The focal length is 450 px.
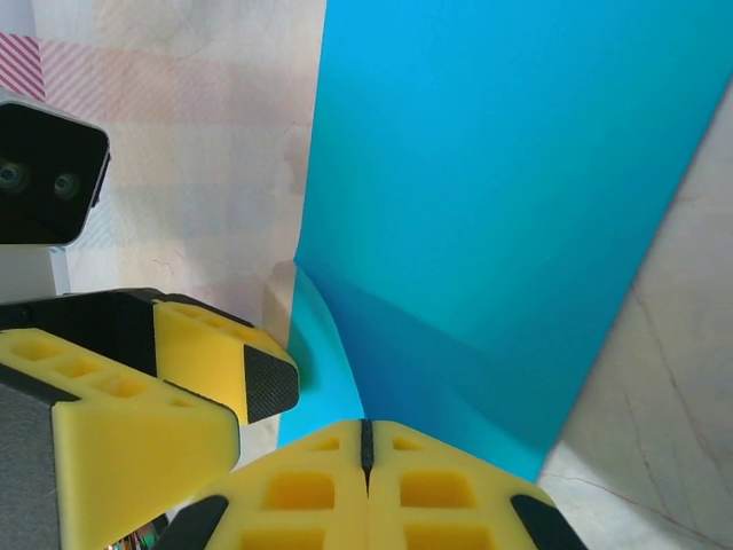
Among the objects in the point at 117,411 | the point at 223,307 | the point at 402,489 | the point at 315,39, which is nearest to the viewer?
the point at 402,489

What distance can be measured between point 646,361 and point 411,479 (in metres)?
0.046

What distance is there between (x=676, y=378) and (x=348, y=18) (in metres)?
0.111

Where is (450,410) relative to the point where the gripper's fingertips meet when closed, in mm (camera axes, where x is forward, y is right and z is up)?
(21, 21, 1)

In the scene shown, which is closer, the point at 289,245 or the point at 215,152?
the point at 289,245

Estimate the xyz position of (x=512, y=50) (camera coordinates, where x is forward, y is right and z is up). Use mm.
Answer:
(86, 29, 44)

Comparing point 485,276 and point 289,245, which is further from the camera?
point 289,245

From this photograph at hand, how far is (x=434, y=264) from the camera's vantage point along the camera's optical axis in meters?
0.110

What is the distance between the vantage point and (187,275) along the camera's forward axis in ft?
0.799

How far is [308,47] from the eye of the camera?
0.133 meters

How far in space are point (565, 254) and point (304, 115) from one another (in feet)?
0.300

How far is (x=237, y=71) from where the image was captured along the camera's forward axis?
167mm

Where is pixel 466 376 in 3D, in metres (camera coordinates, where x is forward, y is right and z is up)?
(0.109, 0.026, -0.024)

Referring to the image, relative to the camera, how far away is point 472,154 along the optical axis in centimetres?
9.7

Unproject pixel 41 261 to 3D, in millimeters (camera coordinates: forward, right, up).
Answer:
(157, -112, 5)

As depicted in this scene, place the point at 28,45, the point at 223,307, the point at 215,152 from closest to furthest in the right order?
the point at 215,152
the point at 223,307
the point at 28,45

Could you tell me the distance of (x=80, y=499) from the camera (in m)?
0.091

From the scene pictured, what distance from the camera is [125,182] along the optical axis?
306mm

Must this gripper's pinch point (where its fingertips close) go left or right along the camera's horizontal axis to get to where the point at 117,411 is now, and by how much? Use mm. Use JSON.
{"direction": "left", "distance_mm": 54}

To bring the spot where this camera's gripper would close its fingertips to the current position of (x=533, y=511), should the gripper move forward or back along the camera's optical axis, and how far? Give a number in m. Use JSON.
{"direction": "back", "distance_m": 0.034}

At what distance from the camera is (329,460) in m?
0.073

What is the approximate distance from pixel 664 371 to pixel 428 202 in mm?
59

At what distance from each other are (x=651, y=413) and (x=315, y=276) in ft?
0.330

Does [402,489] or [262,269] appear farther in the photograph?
[262,269]

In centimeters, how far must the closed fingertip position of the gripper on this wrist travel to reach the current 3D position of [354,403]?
5.3

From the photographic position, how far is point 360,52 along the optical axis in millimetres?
117
